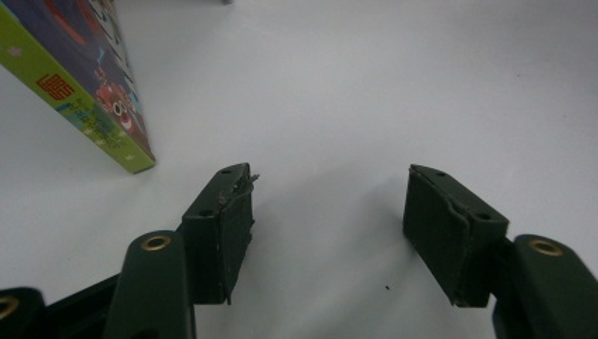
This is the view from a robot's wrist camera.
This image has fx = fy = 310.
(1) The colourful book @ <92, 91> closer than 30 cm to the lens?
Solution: yes
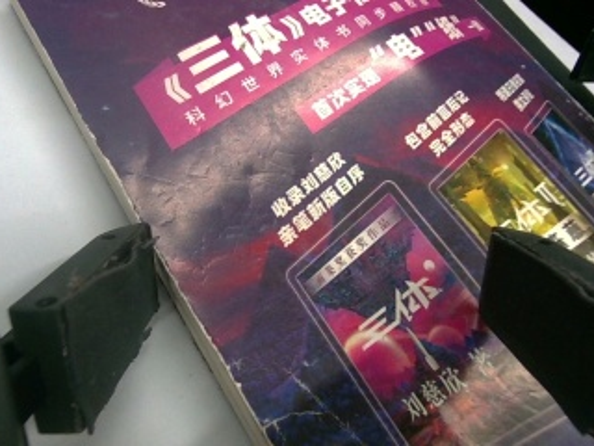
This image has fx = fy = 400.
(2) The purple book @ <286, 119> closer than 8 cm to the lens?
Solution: no
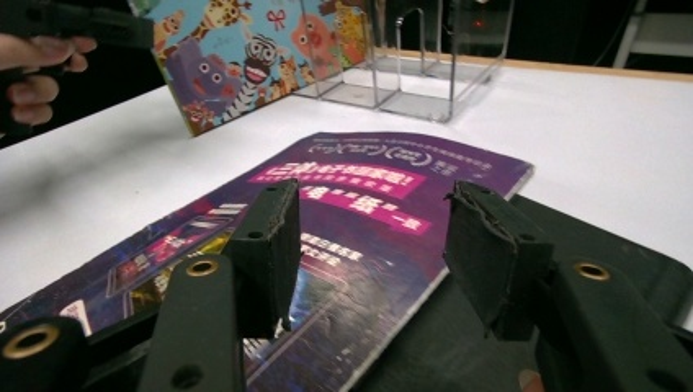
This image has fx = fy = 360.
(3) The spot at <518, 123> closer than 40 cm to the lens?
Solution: yes
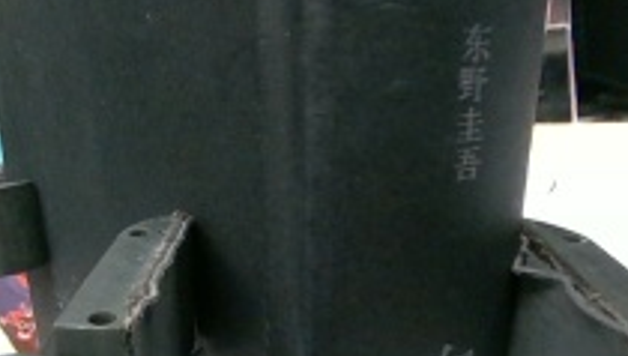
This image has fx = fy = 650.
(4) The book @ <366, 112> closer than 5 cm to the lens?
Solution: no
